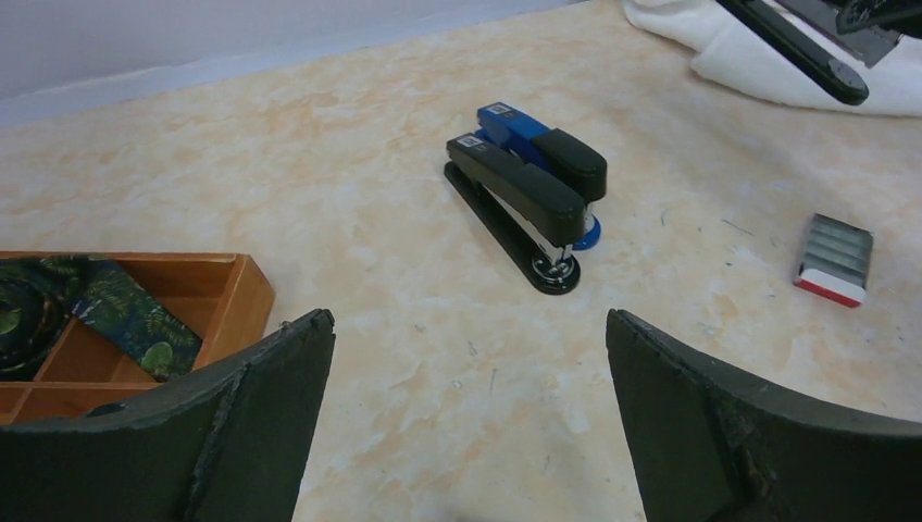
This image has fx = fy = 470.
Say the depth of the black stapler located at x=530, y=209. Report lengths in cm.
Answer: Looks like 29.9 cm.
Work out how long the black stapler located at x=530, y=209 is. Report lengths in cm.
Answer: It measures roughly 13.6 cm.
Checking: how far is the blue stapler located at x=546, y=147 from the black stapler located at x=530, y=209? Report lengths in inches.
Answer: I'd say 2.2 in.
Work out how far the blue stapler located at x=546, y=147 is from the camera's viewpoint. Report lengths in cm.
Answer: The depth is 32.8 cm.
